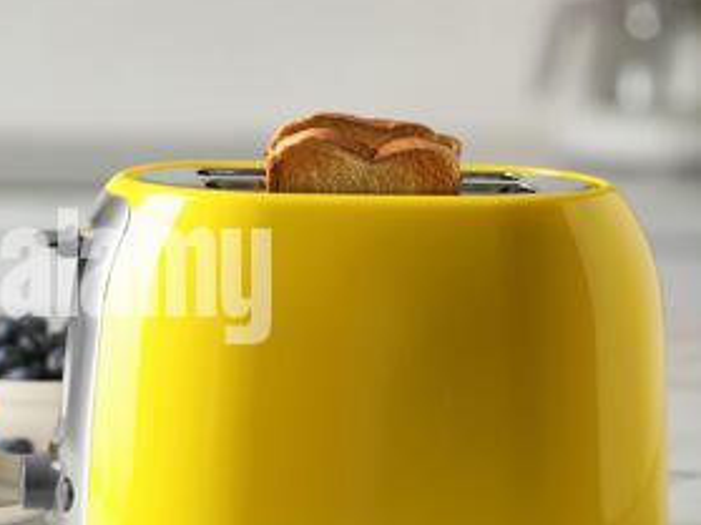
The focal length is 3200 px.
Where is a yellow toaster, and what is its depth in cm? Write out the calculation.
Position in the image: (360, 388)
Edge pixels: (69, 393), (662, 388)
Span in the image = √((662 - 69)² + (393 - 388)²) = 593 px
True span ≈ 26.7 cm
Distance from the camera = focal length · true span / span in the image = 3200 · 26.7 / 593 = 144.1 cm
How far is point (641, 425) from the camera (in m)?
1.47
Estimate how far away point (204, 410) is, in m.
1.44
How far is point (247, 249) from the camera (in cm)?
144.2
